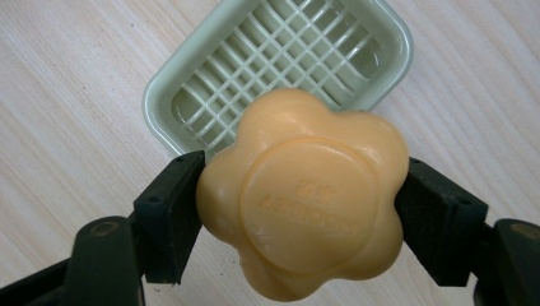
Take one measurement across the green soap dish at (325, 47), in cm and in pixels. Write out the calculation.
Real size ≈ 12.8 cm
Opposite edges: (143, 101), (403, 22)
Apparent size = √((403 - 143)² + (101 - 22)²) = 272 px
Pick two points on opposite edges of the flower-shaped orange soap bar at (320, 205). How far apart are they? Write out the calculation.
Real size ≈ 6.0 cm
Opposite edges: (206, 168), (402, 233)
Apparent size = √((402 - 206)² + (233 - 168)²) = 206 px
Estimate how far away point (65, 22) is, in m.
0.165
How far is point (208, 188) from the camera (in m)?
0.079
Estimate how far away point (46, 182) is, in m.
0.179
